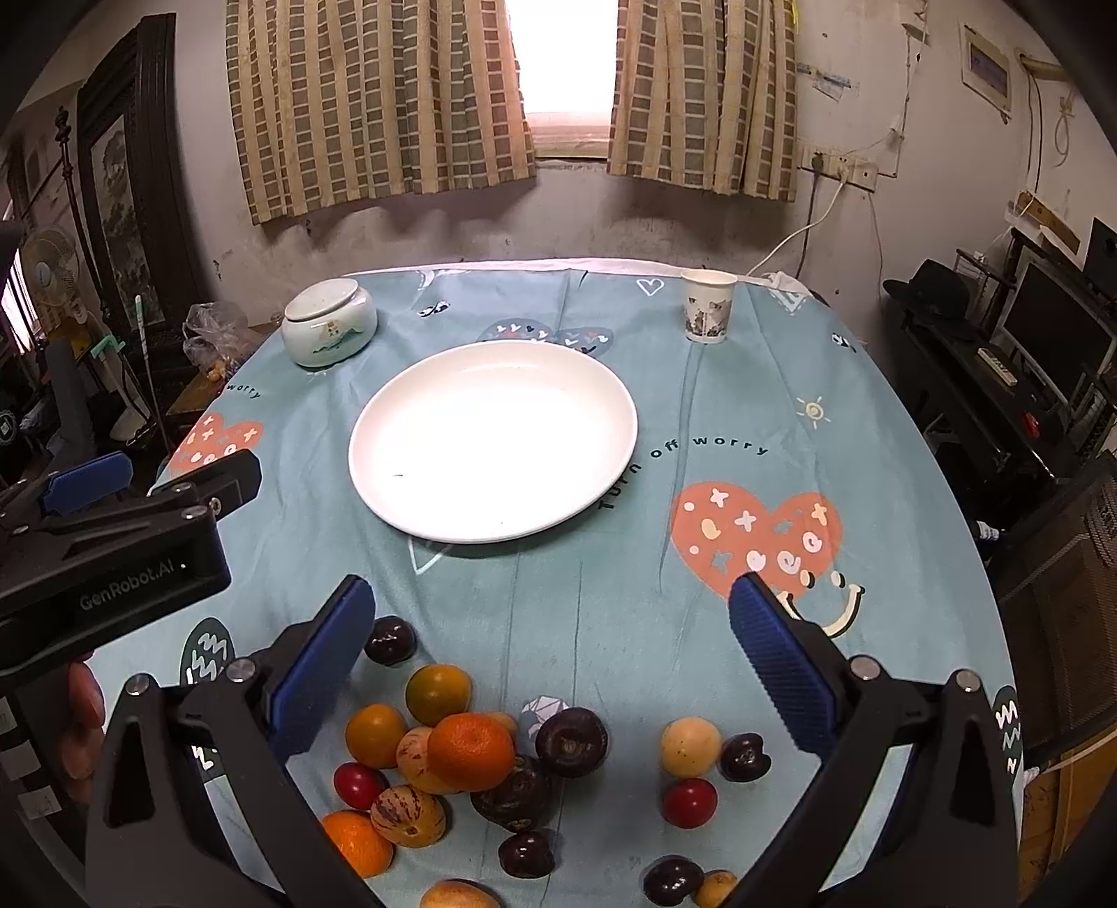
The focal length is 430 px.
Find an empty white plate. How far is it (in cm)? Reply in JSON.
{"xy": [493, 441], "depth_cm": 39.0}
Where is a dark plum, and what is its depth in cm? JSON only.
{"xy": [571, 741], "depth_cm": 20.2}
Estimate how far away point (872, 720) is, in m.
0.048
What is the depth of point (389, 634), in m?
0.245
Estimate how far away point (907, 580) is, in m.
0.256
